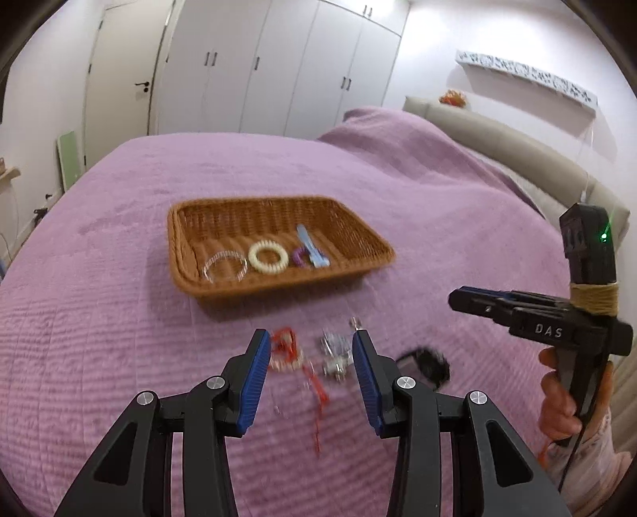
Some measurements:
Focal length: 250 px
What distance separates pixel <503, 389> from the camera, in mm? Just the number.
245
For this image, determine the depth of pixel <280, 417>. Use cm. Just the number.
18.5
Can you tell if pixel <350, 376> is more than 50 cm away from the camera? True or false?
False
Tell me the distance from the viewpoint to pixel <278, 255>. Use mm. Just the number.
339
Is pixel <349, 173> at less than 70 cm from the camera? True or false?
False
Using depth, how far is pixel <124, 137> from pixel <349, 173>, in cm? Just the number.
243.3
